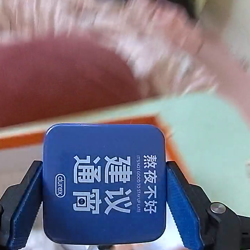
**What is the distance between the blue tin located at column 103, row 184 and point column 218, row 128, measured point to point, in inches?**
10.6 inches

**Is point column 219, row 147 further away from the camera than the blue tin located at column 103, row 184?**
yes

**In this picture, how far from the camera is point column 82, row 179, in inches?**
4.0 inches

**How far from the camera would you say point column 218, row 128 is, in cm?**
31.9 centimeters

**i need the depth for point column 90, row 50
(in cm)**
30.9 centimeters

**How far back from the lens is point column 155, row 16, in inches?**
23.3 inches

